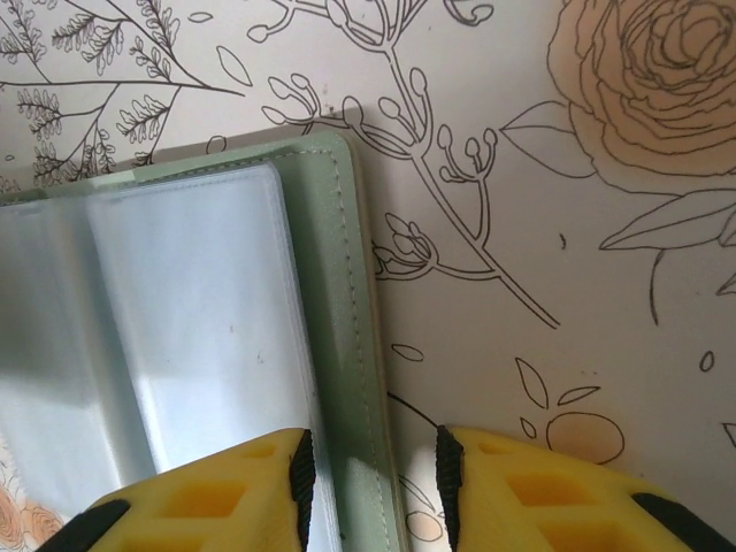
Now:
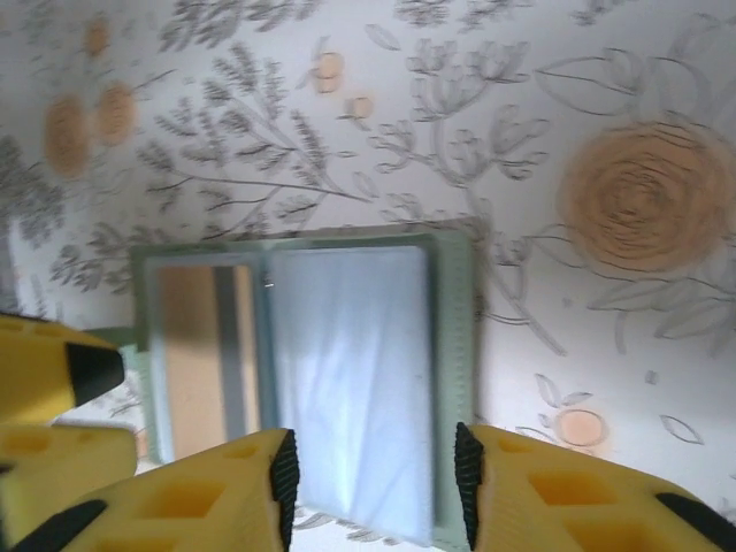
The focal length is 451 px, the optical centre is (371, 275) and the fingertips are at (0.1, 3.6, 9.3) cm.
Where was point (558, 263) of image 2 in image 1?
[547, 173]
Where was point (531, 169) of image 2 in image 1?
[492, 3]
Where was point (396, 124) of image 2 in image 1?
out of view
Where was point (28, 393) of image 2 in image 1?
out of view
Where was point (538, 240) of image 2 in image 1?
[512, 134]
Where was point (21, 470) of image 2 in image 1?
out of view
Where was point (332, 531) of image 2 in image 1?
out of view
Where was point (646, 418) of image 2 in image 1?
[697, 426]
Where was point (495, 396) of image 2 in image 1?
[452, 390]
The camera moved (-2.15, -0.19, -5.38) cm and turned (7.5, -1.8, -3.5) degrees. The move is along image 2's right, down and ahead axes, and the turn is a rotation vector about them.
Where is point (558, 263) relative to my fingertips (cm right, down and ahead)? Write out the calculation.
Same point in image 1: (547, 173)
Lens distortion: small
Without the rotation = (547, 173) rotated by (-7.5, 1.8, 3.5) degrees = (564, 244)
Parallax in y = 244 - 263 = -19 px
Pixels from centre = 244 - 275 = -31 px
Depth = (focal length * move down - pixels from centre * move ahead) / parallax = (451 * (-0.19) - (-31) * (-5.38)) / (-19) = (-85.69 - 166.78) / (-19) = -252.47 / (-19) = 13.3 cm
Right of the camera = (x - centre x) * depth / focal length = (558 - 371) * 13.3 / 451 = 5.5 cm
Down from the camera = (y - centre y) * depth / focal length = (263 - 275) * 13.3 / 451 = -0.4 cm
From the fingertips = (right, down, depth) - fingertips = (5.5, -0.4, 13.3) - (0.1, 3.6, 9.3) = (5.4, -4.0, 4.0) cm
If I closed now, would that point be between the fingertips? no
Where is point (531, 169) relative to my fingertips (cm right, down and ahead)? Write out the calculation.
Same point in image 1: (492, 3)
Lens distortion: small
Without the rotation = (492, 3) rotated by (-7.5, 1.8, 3.5) degrees = (513, 84)
Parallax in y = 84 - 169 = -85 px
Pixels from centre = 84 - 275 = -191 px
Depth = (focal length * move down - pixels from centre * move ahead) / parallax = (451 * (-0.19) - (-191) * (-5.38)) / (-85) = (-85.69 - 1027.58) / (-85) = -1113.27 / (-85) = 13.1 cm
Right of the camera = (x - centre x) * depth / focal length = (531 - 371) * 13.1 / 451 = 4.6 cm
Down from the camera = (y - centre y) * depth / focal length = (169 - 275) * 13.1 / 451 = -3.1 cm
From the fingertips = (right, down, depth) - fingertips = (4.6, -3.1, 13.1) - (0.1, 3.6, 9.3) = (4.5, -6.7, 3.8) cm
If I closed now, would that point be between the fingertips? no
